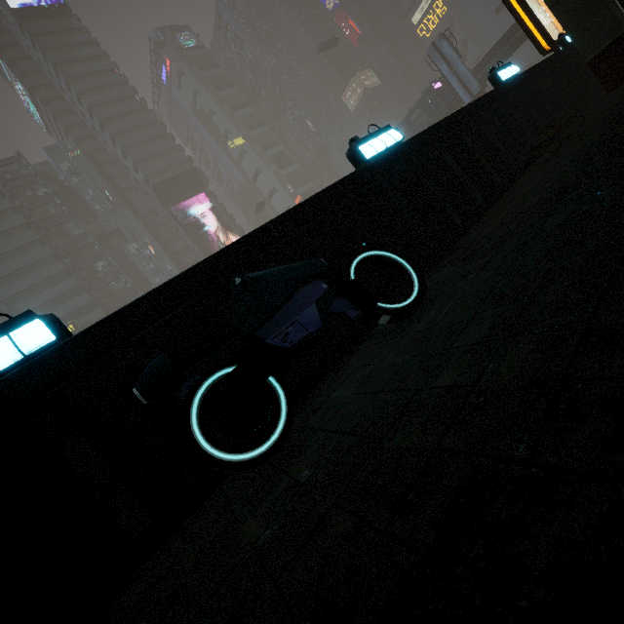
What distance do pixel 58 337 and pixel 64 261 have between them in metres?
58.3

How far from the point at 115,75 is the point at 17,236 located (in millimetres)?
34757

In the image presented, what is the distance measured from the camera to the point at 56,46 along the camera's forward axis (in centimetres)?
5422

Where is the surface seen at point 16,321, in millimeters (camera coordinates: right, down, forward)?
(-2684, 84, 2830)

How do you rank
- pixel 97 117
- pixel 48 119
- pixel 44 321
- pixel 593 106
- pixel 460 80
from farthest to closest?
1. pixel 48 119
2. pixel 97 117
3. pixel 460 80
4. pixel 593 106
5. pixel 44 321

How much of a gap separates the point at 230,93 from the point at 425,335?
94.9 metres

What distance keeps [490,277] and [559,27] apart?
54.3 ft

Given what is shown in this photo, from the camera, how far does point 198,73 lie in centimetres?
7625

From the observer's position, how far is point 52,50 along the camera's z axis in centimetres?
5388

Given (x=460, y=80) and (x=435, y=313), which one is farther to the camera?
(x=460, y=80)

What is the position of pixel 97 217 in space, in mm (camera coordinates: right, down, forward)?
(-36891, -16218, 53781)

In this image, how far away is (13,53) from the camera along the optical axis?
2239 inches

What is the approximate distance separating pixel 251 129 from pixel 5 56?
45.2 metres

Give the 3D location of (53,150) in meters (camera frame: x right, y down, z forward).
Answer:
(-44.73, -27.88, 53.91)

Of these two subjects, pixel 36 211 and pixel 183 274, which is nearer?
pixel 183 274

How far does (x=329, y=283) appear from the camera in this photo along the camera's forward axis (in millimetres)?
4078

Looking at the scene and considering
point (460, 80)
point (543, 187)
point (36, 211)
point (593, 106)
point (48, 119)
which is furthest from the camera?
point (48, 119)

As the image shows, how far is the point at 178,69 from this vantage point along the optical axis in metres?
76.4

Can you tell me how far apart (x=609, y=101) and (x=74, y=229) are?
213ft

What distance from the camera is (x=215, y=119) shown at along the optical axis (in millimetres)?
77062

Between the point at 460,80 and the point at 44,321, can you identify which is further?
the point at 460,80

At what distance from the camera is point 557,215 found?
300cm

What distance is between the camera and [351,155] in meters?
5.20
